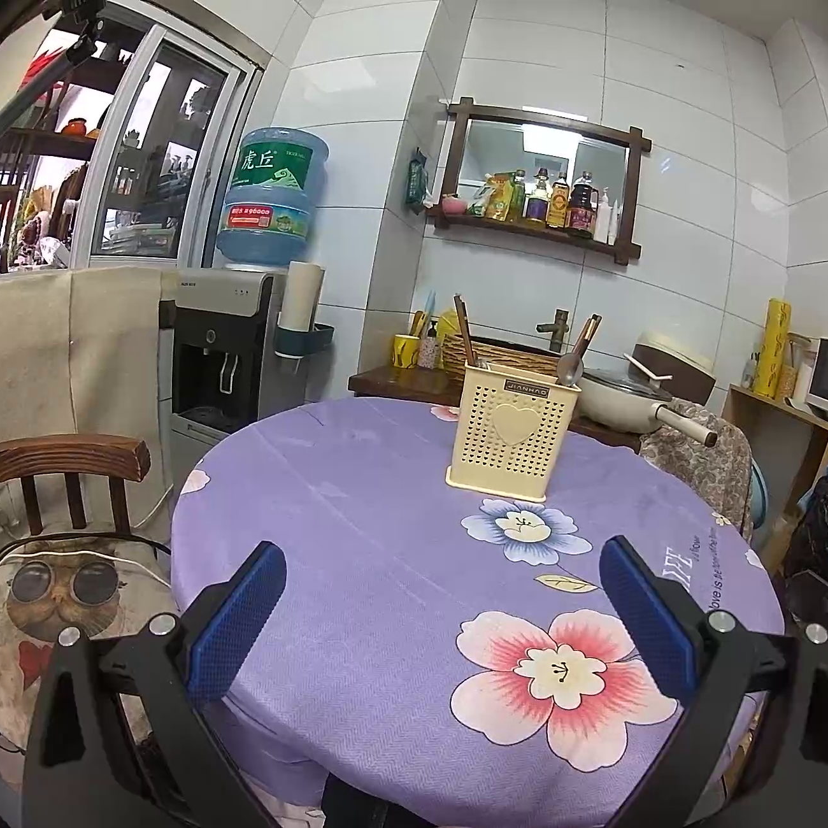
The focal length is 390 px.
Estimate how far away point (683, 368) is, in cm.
104.5
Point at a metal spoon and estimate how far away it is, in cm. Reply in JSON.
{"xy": [571, 366], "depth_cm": 49.9}
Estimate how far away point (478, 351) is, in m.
0.993
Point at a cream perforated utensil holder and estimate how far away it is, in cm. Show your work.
Location: (514, 412)
Endpoints: (458, 421), (561, 443)
Size in the image = sqrt((561 - 458)**2 + (443 - 421)**2) = 105 px
Physical size ~ 13.0 cm
Depth = focal length * physical size / size in the image = 390 * 13.0 / 105 = 48.3 cm
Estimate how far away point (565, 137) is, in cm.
112.4
